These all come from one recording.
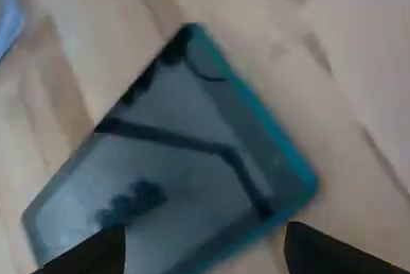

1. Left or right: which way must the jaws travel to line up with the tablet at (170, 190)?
Looks like left.
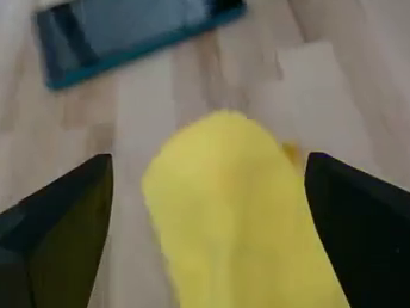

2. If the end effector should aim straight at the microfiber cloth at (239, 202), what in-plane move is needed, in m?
About 0.03 metres right and 0.07 metres down.
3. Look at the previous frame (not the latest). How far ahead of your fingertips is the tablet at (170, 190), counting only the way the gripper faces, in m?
0.07 metres ahead.
